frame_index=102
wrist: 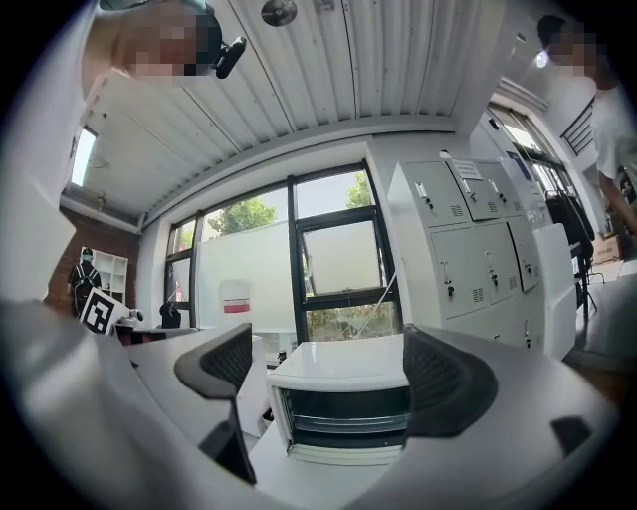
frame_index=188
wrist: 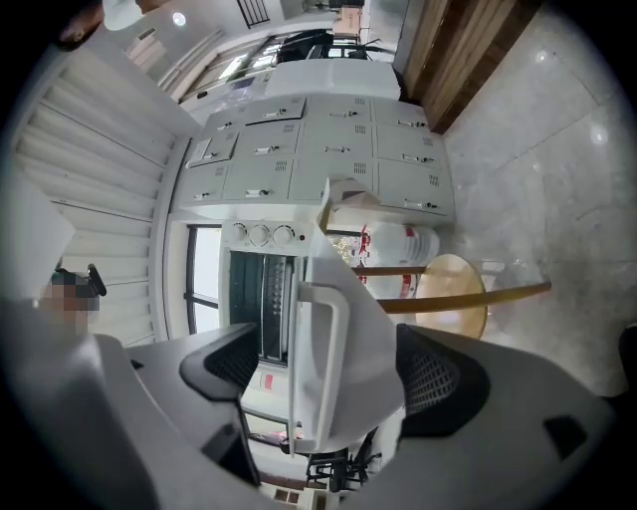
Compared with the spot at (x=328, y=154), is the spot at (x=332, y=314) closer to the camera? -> Yes
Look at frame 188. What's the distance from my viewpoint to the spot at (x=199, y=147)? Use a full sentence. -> The distance from the camera to the spot at (x=199, y=147) is 0.82 metres.
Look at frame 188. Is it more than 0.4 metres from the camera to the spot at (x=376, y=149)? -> Yes
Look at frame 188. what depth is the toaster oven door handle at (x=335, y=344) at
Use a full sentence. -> The range from the camera to the toaster oven door handle at (x=335, y=344) is 0.13 metres.
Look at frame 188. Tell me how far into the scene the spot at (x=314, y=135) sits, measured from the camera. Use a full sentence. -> From the lens, the spot at (x=314, y=135) is about 0.76 metres away.
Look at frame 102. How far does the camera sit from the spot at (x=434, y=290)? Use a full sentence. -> The camera sees the spot at (x=434, y=290) at a depth of 0.61 metres.
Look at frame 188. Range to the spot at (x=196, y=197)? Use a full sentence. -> The spot at (x=196, y=197) sits 0.82 metres from the camera.
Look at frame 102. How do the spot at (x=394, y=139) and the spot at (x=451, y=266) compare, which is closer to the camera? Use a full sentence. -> Measured from the camera, the closer of the spot at (x=394, y=139) and the spot at (x=451, y=266) is the spot at (x=451, y=266).
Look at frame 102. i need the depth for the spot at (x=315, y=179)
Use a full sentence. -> The spot at (x=315, y=179) has a depth from the camera of 1.77 metres.
